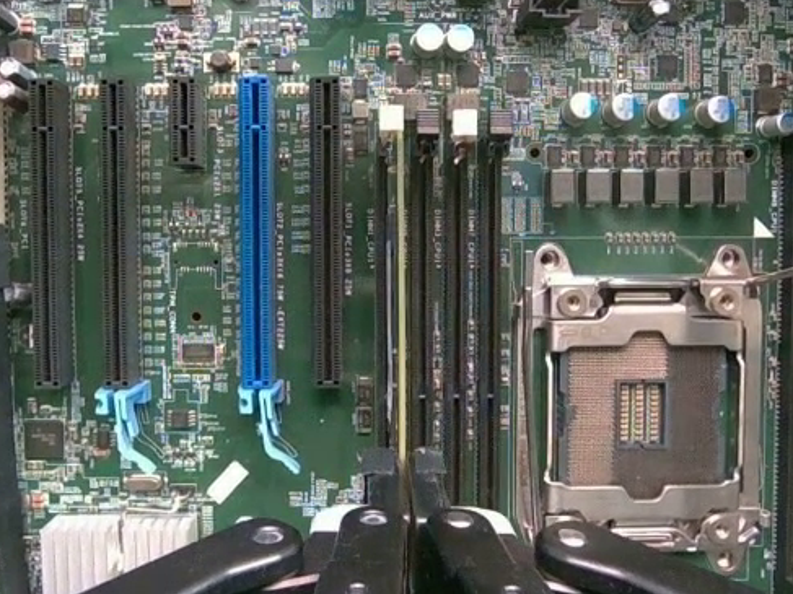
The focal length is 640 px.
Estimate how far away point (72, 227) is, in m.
0.19
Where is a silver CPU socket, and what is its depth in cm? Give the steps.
Location: (647, 362)
Endpoints: (546, 410), (761, 406)
Span in pixels = √((761 - 546)² + (410 - 406)²) = 215 px
True span ≈ 6.7 cm
Distance from the camera = focal length · true span / span in pixels = 640 · 6.7 / 215 = 19.9 cm
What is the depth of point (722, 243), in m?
0.20
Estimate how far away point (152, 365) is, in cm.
19.5
